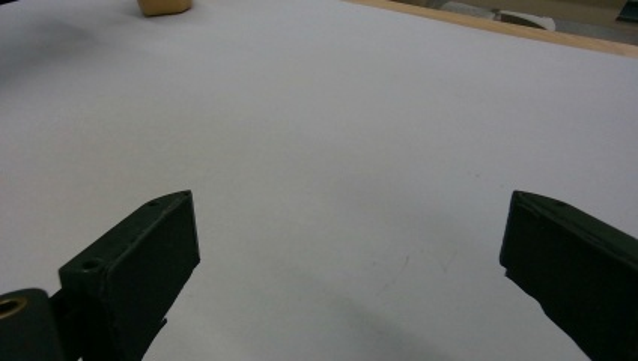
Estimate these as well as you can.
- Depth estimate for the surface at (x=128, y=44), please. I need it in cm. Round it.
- 35 cm
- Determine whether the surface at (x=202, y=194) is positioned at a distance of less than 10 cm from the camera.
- no
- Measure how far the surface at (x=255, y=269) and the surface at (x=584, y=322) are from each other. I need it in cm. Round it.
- 13 cm
